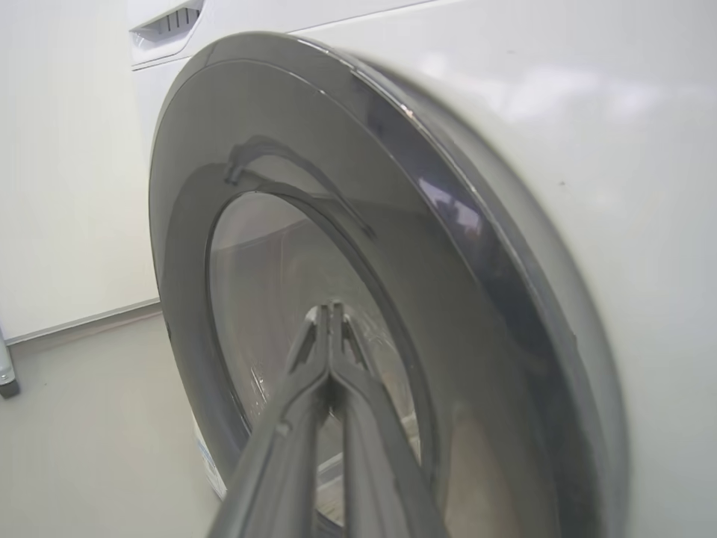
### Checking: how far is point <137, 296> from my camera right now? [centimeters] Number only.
119.2

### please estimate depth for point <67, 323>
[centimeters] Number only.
106.9

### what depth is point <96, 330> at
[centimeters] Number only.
119.6

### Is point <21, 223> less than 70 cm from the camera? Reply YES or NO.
NO

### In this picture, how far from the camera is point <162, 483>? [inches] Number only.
28.2

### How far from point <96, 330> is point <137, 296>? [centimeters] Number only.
19.1

